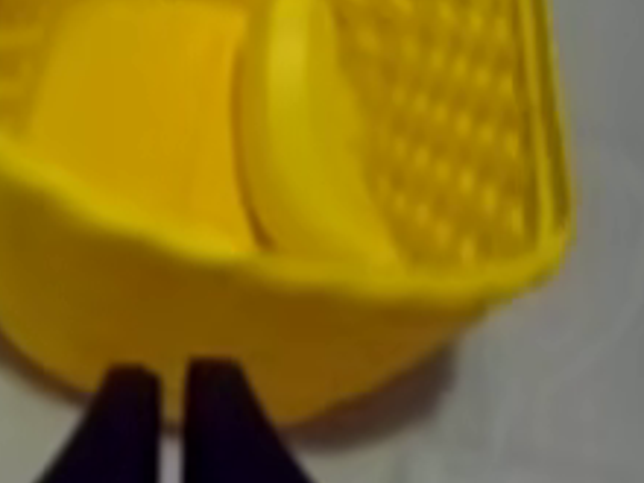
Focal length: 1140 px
farther target (the banana @ x=305, y=127, the yellow basket @ x=168, y=273):
the banana
less depth (the surface at x=291, y=288 vs the surface at x=622, y=425):
the surface at x=291, y=288
closer one (the surface at x=144, y=27, the surface at x=463, y=455):
the surface at x=463, y=455
the surface at x=399, y=247 depth from viewpoint:
395 millimeters
the surface at x=572, y=434 range from camera:
401 millimeters
the banana @ x=305, y=127 to the yellow basket @ x=168, y=273 straight line:
177 millimeters
the surface at x=264, y=238 distance from viewpoint:
398 millimeters
